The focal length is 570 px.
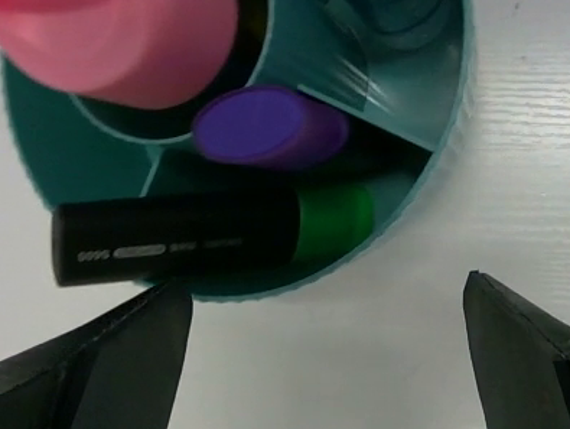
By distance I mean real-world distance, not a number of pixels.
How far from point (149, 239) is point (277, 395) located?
5.39 inches

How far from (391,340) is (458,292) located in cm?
3.6

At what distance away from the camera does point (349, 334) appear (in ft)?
0.82

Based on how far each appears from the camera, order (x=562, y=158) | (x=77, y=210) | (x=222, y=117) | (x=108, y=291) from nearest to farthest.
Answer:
(x=222, y=117)
(x=77, y=210)
(x=562, y=158)
(x=108, y=291)

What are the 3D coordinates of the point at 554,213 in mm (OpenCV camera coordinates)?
(108, -1, 219)

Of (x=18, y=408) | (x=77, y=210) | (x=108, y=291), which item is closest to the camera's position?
(x=18, y=408)

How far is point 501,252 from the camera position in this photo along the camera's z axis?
0.23m

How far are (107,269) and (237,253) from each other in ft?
0.11

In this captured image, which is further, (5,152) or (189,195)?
(5,152)

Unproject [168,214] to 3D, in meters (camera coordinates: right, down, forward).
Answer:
(-0.031, 0.000, 0.157)

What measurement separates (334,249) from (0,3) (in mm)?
105

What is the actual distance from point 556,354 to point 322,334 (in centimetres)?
17.4

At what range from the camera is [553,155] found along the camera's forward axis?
21.9 centimetres

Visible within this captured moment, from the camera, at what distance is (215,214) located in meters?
0.16

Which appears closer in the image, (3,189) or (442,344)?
(442,344)

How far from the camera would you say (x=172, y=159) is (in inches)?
6.68

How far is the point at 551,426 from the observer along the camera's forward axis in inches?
3.30

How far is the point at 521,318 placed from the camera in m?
0.11

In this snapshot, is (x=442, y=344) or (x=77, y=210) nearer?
(x=77, y=210)

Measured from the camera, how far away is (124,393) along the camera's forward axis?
111 mm

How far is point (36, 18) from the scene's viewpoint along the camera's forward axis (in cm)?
11.1

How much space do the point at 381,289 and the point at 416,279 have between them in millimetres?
16

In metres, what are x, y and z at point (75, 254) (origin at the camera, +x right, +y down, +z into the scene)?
(-0.053, 0.010, 0.152)
